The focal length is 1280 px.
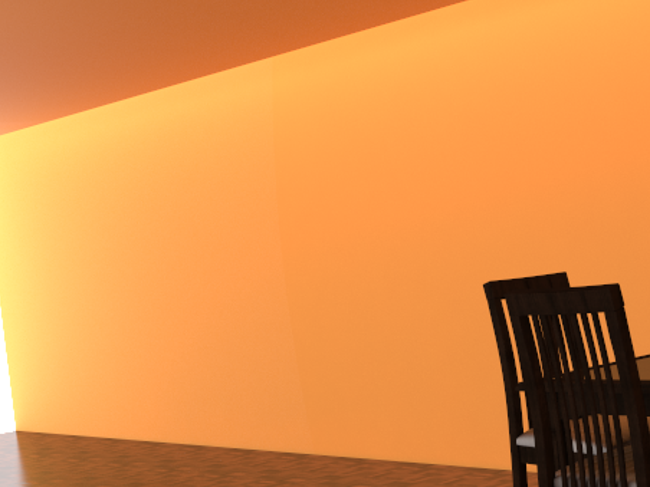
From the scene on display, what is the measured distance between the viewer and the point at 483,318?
496 cm

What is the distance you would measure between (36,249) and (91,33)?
11.9 feet

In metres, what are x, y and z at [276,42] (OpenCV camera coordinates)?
(-0.17, -0.74, 4.87)

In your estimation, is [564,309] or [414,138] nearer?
[564,309]

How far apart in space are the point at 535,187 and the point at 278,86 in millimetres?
1611

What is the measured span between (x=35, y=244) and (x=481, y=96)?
3788 mm

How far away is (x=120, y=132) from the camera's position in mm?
6985

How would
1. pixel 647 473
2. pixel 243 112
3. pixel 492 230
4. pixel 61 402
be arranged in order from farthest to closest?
pixel 61 402 → pixel 243 112 → pixel 492 230 → pixel 647 473

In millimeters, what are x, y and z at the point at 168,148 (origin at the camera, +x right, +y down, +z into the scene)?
(-777, -472, 6629)

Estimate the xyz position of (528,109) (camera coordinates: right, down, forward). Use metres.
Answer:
(0.75, -0.49, 4.71)

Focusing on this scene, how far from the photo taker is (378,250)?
5.43 metres

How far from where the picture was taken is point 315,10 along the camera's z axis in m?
4.31

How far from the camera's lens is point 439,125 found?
509 centimetres

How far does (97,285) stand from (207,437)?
1250mm

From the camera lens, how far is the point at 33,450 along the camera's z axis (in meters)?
7.19

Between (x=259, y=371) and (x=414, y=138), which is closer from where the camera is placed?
(x=414, y=138)

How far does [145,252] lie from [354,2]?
2980 mm

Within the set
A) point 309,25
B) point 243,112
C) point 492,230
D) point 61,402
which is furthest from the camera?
point 61,402

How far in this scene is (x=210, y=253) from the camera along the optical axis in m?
6.41

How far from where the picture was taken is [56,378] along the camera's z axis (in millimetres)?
7791

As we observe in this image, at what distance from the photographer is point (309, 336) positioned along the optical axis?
5843 millimetres

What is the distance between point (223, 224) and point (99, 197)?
3.85 feet

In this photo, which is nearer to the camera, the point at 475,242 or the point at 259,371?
the point at 475,242
